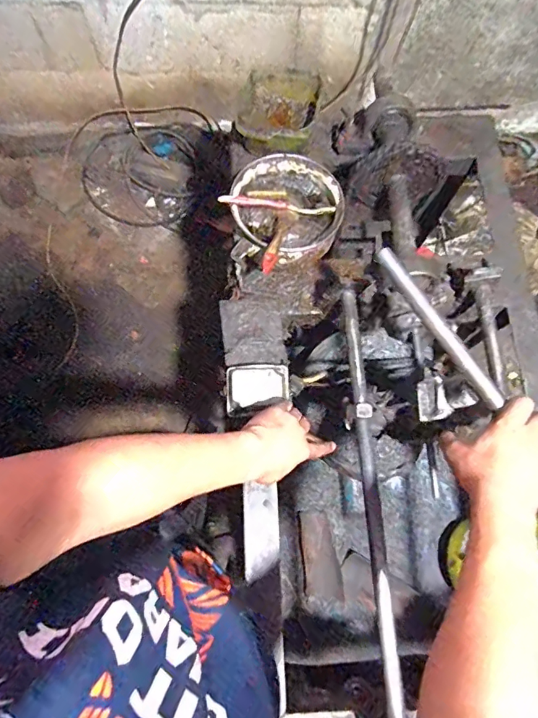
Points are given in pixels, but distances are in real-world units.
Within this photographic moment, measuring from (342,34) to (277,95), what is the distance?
709mm

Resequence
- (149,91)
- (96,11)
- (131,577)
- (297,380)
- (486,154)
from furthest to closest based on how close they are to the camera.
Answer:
(149,91), (96,11), (486,154), (297,380), (131,577)

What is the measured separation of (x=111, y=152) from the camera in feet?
5.156

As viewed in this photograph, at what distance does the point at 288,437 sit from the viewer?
532 millimetres

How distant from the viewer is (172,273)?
5.043 ft

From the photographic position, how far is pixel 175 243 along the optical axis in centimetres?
157.4

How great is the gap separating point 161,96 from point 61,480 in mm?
1533

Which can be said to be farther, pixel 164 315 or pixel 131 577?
pixel 164 315

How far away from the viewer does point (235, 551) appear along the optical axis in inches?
24.81

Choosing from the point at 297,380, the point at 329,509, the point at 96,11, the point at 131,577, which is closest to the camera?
the point at 131,577

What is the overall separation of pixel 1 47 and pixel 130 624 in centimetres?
165.0

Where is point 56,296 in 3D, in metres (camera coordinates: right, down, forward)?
(-0.680, -0.199, 1.448)

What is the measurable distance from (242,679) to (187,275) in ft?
4.363

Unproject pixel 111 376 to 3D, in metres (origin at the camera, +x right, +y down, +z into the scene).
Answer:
(-0.505, 0.054, 1.447)

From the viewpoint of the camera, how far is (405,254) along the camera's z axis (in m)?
0.743

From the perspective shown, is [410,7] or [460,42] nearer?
[410,7]

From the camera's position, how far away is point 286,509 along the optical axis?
101.2cm

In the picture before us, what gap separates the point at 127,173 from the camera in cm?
155.9

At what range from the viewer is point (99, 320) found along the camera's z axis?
4.790ft

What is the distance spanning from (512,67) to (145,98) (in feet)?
3.876

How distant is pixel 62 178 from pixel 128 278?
445 millimetres

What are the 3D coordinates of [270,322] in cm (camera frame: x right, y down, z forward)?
(0.2, -5.8, 71.5)

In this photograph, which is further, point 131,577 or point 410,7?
point 410,7
